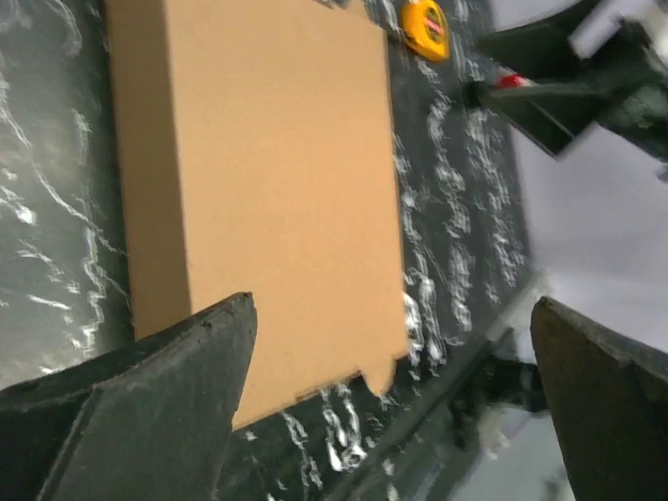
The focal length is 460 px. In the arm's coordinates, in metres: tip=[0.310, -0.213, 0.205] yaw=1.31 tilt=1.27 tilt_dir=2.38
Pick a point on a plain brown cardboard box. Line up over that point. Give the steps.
Plain brown cardboard box: at (252, 77)
Spot straight below the gripper: (110, 302)
Offset right in the picture ≈ 0.038 m
Offset up in the picture ≈ 0.127 m
Picture right, in the arm's axes = (cos(yaw), sin(yaw)) = (cos(1.31), sin(1.31)) = (0.258, 0.966)
Picture up, in the arm's axes = (-sin(yaw), cos(yaw)) = (-0.966, 0.258)
Move = offset right × picture right + offset up × picture up = 0.038 × (0.258, 0.966) + 0.127 × (-0.966, 0.258) = (-0.113, 0.069) m
Goal = tip + move = (0.310, -0.213) + (-0.113, 0.069) = (0.197, -0.144) m
Distance to move = √((-0.113)² + 0.069²) = 0.132 m
Lined up before moving (within 0.02 m)? 0.132 ≥ 0.02, so no
